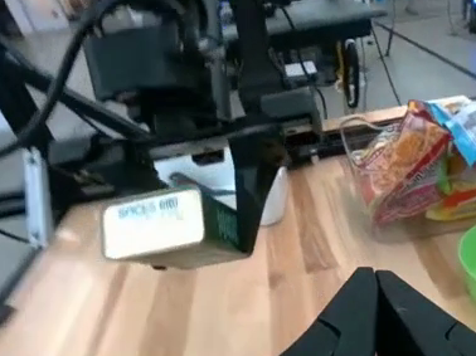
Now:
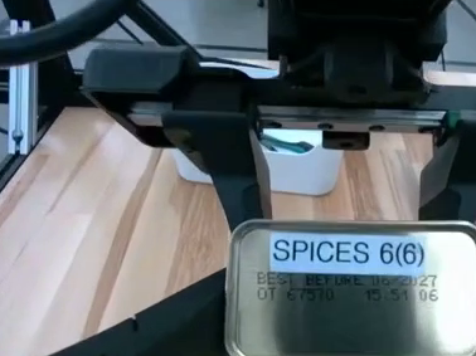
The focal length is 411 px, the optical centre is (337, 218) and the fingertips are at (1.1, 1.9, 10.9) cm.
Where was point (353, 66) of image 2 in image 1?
[169, 122]
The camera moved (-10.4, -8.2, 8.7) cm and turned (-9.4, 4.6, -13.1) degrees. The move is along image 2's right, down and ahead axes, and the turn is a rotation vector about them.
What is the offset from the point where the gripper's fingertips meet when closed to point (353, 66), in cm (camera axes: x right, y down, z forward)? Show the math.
Same point in image 1: (169, 122)
Lens distortion: small
Without the rotation = (169, 122) rotated by (9.4, -4.6, 13.1) degrees = (154, -1)
Shift in x = 154 - 353 = -199 px
Pixels from centre = 154 - 337 = -183 px
Depth = (focal length * move right - pixels from centre * move ahead) / shift = (411 * (-10.4) - (-183) * 8.7) / (-199) = (-4274.4 - (-1592.1)) / (-199) = -2682.3 / (-199) = 13.5 cm
Right of the camera = (x - centre x) * depth / focal length = (353 - 337) * 13.5 / 411 = 0.5 cm
Down from the camera = (y - centre y) * depth / focal length = (66 - 218) * 13.5 / 411 = -5.0 cm
Offset = (right, down, depth) - fingertips = (0.5, -5.0, 13.5) - (1.1, 1.9, 10.9) = (-0.6, -6.9, 2.6) cm
Between the fingers? no
